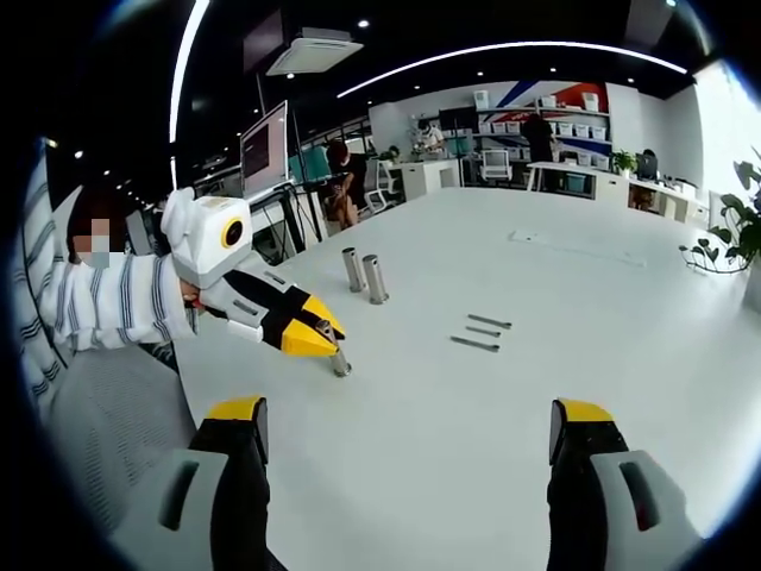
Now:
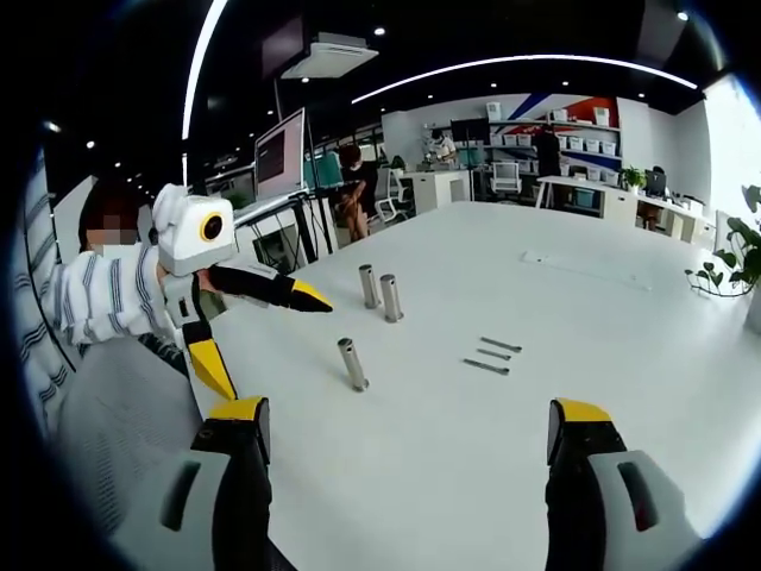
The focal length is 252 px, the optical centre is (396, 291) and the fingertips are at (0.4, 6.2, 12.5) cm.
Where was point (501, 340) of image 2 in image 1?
[489, 317]
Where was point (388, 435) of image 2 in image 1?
[373, 421]
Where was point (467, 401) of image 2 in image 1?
[455, 380]
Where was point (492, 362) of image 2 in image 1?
[481, 339]
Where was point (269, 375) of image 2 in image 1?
[254, 365]
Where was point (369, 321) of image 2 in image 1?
[354, 305]
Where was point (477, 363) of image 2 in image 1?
[465, 340]
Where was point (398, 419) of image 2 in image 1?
[384, 402]
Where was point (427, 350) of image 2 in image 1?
[413, 330]
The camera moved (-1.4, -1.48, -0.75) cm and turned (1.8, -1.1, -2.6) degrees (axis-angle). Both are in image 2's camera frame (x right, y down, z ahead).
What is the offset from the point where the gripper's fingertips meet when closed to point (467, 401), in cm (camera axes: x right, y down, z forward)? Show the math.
Same point in image 1: (455, 380)
Lens distortion: too large to triangulate
Estimated depth ≈ 21.5 cm
Right of the camera ≈ 6.7 cm
Down from the camera ≈ 10.4 cm
From the fingertips = (right, down, depth) − fingertips = (6.7, 10.4, 21.5) − (0.4, 6.2, 12.5) = (6.3, 4.2, 9.0) cm
Is that point where the fingertips would close? no
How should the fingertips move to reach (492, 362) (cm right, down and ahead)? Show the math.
Same point in image 1: (481, 339)
Lens distortion: too large to triangulate
Estimated depth ≈ 25.3 cm
Right of the camera ≈ 10.5 cm
Down from the camera ≈ 7.7 cm
From the fingertips = (right, down, depth) − fingertips = (10.5, 7.7, 25.3) − (0.4, 6.2, 12.5) = (10.1, 1.5, 12.8) cm
Is that point where the fingertips would close? no
